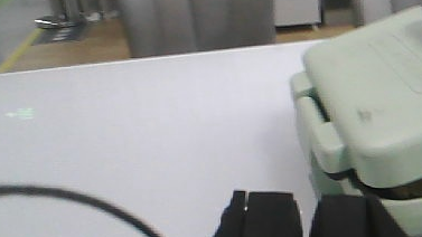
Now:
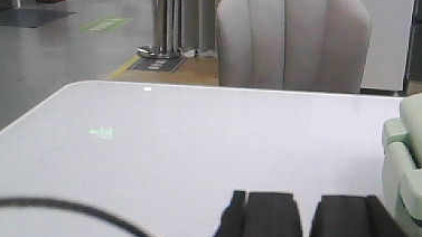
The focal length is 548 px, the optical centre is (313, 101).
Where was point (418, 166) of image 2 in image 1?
[325, 119]
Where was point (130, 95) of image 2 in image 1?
[27, 88]
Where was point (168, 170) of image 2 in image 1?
[82, 164]
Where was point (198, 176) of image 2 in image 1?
[114, 164]
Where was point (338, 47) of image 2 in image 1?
out of view
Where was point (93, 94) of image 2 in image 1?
out of view
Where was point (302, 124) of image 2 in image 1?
[214, 88]
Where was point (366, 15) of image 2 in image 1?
out of view
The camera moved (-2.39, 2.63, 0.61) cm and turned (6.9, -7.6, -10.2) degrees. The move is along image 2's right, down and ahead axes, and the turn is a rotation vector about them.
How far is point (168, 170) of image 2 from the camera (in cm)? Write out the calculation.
In image 1: (82, 164)
Lens distortion: small
Corrected for the turn = (82, 164) rotated by (-6.9, 7.6, 10.2) degrees = (147, 193)
Shift in y = 193 - 170 = 23 px
Pixels from centre = 193 - 101 = 92 px
Depth = (focal length * move down - pixels from centre * move ahead) / shift = (548 * 2.63 - 92 * 0.61) / 23 = (1441.24 - 56.12) / 23 = 1385.12 / 23 = 60.2 cm
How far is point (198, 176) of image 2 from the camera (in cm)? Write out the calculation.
In image 1: (114, 164)
Lens distortion: small
Corrected for the turn = (114, 164) rotated by (-6.9, 7.6, 10.2) degrees = (177, 199)
Shift in y = 199 - 176 = 23 px
Pixels from centre = 199 - 101 = 98 px
Depth = (focal length * move down - pixels from centre * move ahead) / shift = (548 * 2.63 - 98 * 0.61) / 23 = (1441.24 - 59.78) / 23 = 1381.46 / 23 = 60.1 cm
